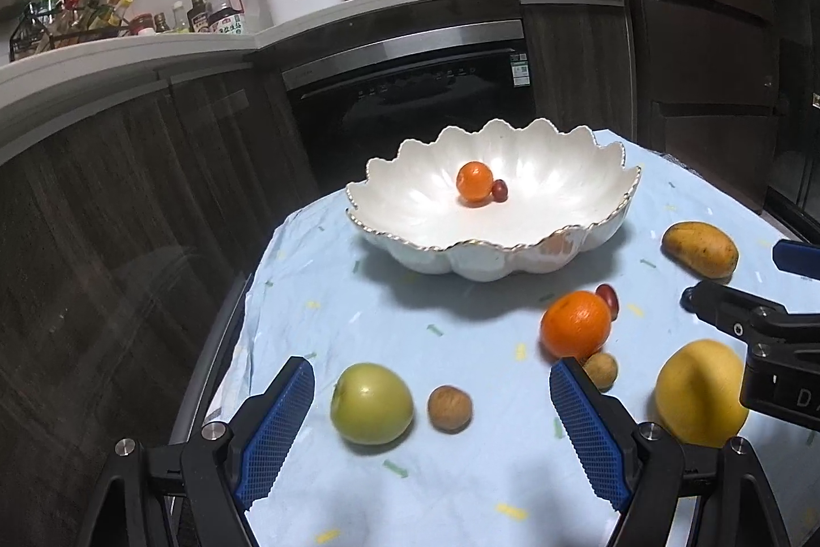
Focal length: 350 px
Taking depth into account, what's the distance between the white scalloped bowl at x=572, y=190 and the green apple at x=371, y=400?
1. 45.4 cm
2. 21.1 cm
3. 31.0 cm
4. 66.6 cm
3.

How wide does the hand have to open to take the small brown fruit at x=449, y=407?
2.5 cm

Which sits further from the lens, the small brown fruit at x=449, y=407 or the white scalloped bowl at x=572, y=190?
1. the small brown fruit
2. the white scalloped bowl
2.

